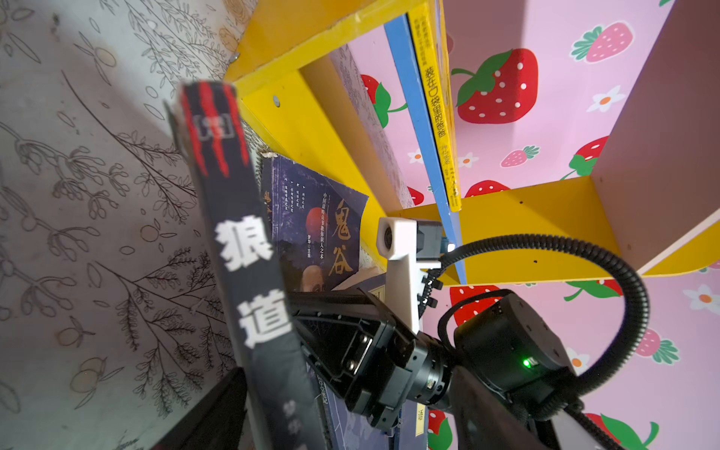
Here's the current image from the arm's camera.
(1) With the gripper held still, would the dark-covered book at pixel (316, 208) need to move right to line up with it? True or false?
Solution: True
(2) To get the yellow book at pixel (426, 16) over to the dark-covered book at pixel (316, 208), would it have to go right or left in the image?
Solution: Left
(3) As seen in the frame, should the yellow book at pixel (426, 16) be carried up or down to reach the dark-covered book at pixel (316, 208)?
Solution: Down
